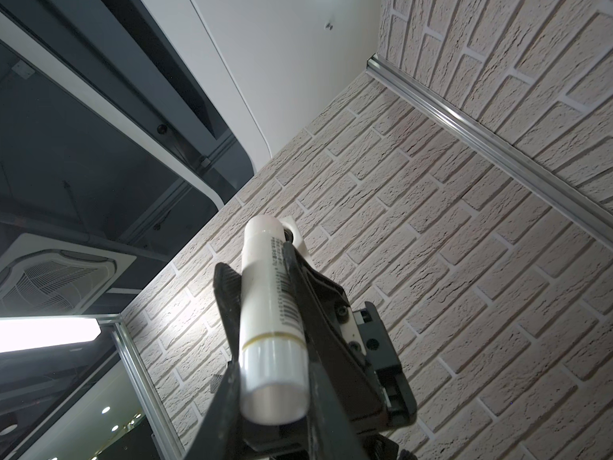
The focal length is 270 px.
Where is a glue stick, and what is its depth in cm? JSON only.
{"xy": [271, 333], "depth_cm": 8.7}
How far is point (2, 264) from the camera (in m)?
1.531
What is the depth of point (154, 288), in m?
0.771
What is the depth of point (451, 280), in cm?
59.8
